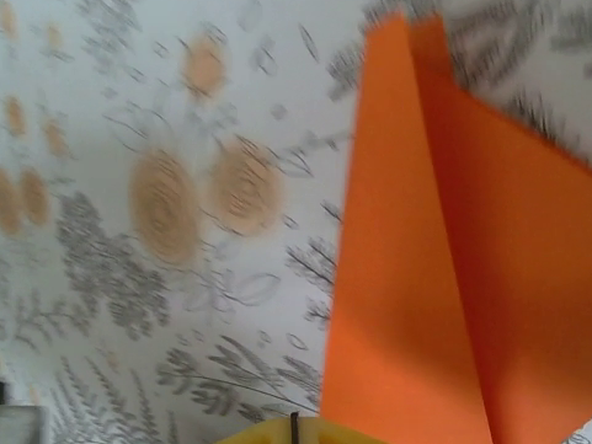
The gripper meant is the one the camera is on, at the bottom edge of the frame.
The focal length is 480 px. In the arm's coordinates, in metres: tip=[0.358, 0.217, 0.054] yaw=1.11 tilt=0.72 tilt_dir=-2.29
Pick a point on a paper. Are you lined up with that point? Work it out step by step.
Paper: pixel (483, 282)
Spot straight below the gripper: (382, 372)
Error right in the image ≈ 0.022 m
Error up in the image ≈ 0.028 m
Image right, in the arm's axes = (cos(yaw), sin(yaw)) = (cos(1.11), sin(1.11)) = (0.445, 0.896)
Image up, in the arm's axes = (-sin(yaw), cos(yaw)) = (-0.896, 0.445)
Move = error right × image right + error up × image up = 0.022 × (0.445, 0.896) + 0.028 × (-0.896, 0.445) = (-0.015, 0.032) m
Goal = tip + move = (0.358, 0.217) + (-0.015, 0.032) = (0.343, 0.249) m
Distance to move = √((-0.015)² + 0.032²) = 0.035 m
Lined up (within 0.02 m)? 0.035 ≥ 0.02, so no
